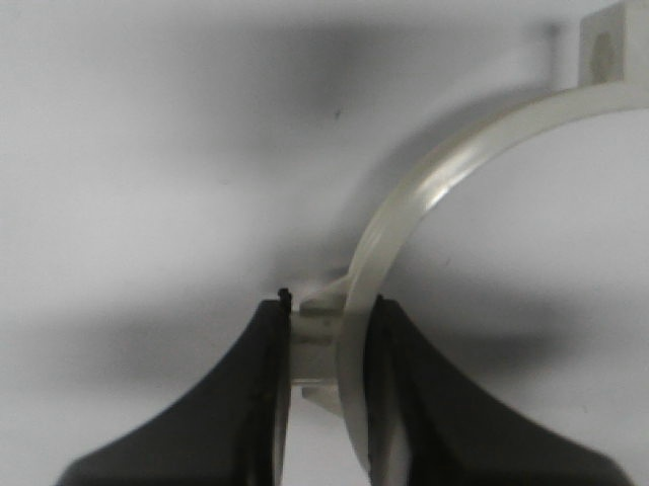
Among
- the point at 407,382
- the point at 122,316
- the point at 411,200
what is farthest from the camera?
the point at 122,316

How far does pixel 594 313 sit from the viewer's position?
14.8 centimetres

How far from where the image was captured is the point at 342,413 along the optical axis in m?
0.126

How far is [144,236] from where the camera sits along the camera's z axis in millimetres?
129

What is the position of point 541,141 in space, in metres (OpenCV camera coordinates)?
(0.058, -0.021, 0.134)

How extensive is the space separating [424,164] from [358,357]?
0.157ft

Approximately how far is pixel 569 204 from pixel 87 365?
13.9cm

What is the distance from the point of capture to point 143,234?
129 mm

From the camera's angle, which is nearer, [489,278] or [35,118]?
[35,118]

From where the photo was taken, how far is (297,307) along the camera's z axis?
13.6cm

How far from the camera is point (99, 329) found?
13.2 cm

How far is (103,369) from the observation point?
5.31 inches

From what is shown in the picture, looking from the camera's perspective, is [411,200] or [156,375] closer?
[411,200]

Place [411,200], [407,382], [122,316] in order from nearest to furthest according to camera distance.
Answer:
1. [407,382]
2. [411,200]
3. [122,316]

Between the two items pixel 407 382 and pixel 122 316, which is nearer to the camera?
pixel 407 382

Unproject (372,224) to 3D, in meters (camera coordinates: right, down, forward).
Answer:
(0.011, 0.001, 0.120)

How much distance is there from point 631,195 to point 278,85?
103 mm

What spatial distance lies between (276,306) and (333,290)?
0.047 ft

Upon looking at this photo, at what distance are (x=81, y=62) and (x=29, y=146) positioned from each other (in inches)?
0.94

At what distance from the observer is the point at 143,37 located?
119mm

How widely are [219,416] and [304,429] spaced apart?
0.081m

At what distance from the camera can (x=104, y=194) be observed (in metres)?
0.125

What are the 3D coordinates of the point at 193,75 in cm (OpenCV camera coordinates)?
(-3.2, -3.5, 12.2)
